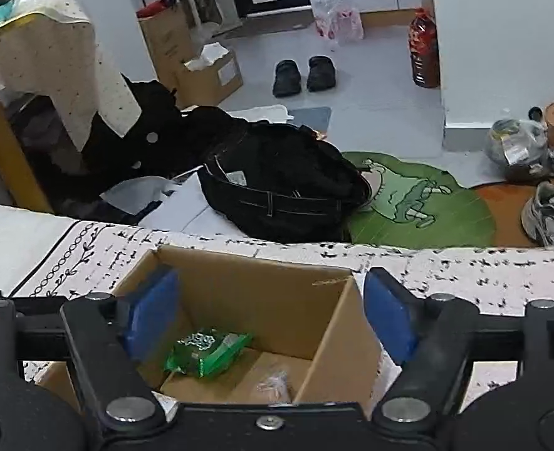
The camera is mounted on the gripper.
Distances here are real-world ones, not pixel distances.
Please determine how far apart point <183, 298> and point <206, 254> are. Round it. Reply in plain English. It comes to 6cm.
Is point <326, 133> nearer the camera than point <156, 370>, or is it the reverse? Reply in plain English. Point <156, 370>.
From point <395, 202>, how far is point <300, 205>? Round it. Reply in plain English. About 28cm apart.
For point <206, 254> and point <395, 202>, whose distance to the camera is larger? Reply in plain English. That's point <395, 202>.
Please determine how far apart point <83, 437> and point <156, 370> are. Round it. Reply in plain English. approx 30cm
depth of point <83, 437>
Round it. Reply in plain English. Approximately 5cm.
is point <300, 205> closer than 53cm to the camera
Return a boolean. False
